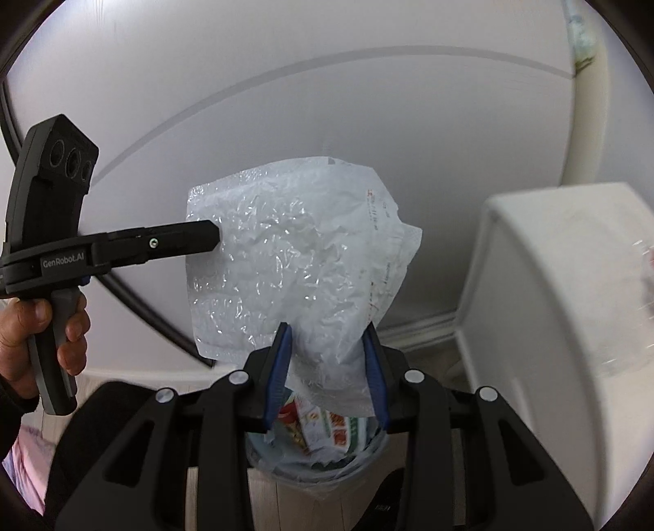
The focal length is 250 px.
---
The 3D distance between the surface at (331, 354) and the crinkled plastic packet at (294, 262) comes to 51mm.
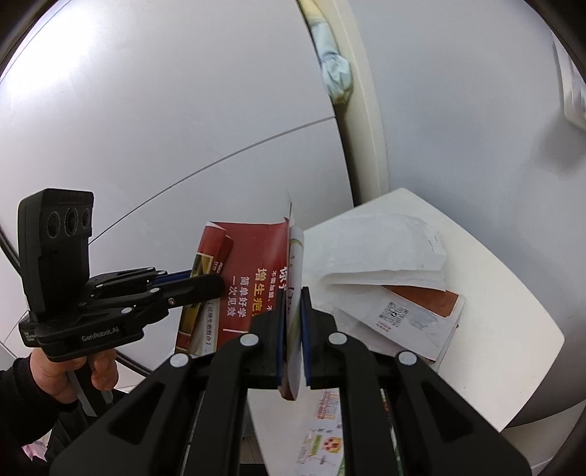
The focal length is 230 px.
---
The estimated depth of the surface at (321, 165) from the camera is 430mm.
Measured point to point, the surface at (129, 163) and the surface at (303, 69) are 349mm apart.
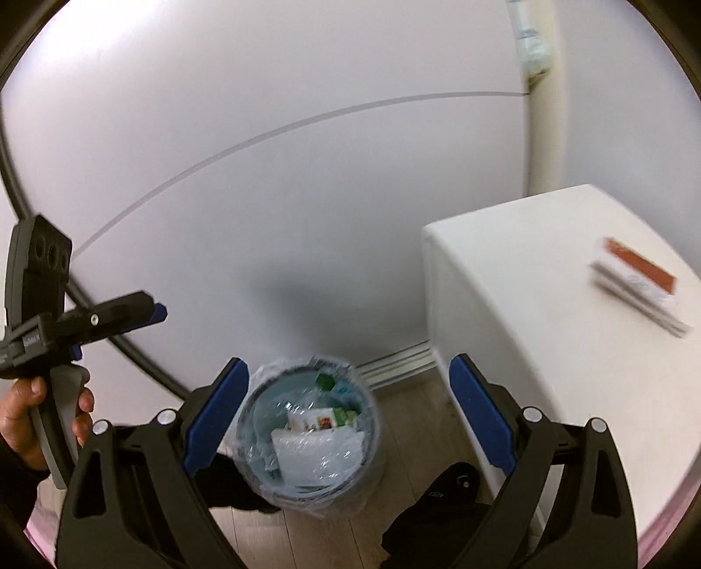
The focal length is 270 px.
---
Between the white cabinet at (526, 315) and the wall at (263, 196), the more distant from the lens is the wall.
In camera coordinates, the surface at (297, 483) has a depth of 394mm.
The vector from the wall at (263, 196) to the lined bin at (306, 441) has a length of 416mm.
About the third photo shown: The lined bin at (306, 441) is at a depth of 432mm.
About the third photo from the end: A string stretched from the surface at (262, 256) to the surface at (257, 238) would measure 10mm.
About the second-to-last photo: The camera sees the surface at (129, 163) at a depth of 306mm.
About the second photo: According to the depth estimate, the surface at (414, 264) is 222mm from the camera.
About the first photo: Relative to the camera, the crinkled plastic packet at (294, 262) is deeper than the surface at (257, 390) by 56mm.
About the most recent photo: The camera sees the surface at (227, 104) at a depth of 242mm.
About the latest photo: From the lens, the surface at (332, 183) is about 333mm away.
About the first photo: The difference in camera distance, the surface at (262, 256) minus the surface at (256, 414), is 74mm.
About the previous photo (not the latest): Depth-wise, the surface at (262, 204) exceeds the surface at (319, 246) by 119mm.
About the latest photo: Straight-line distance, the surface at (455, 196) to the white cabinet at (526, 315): 247mm.
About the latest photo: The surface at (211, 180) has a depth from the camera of 300mm.
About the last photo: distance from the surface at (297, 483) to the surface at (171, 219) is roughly 494mm
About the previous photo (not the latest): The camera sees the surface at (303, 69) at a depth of 315mm.
